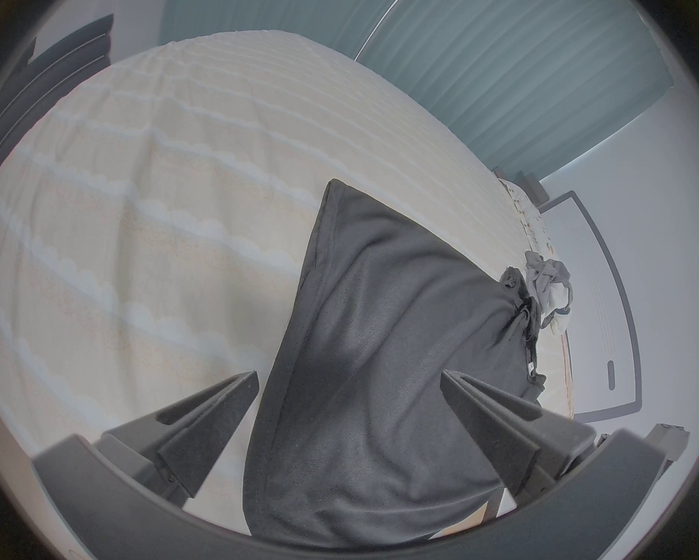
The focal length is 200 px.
From the camera's viewpoint, the closer of point [184, 225] and point [415, 174] is point [184, 225].
By my estimate, point [258, 353] is 122 millimetres from the camera.
Weighing point [385, 317] against point [397, 220] for camera distance, the nearer is point [385, 317].
The nearer to the camera, of point [387, 276] and point [306, 317], is point [306, 317].
The vector from point [184, 225] to point [385, 317] has a length of 187 millimetres.
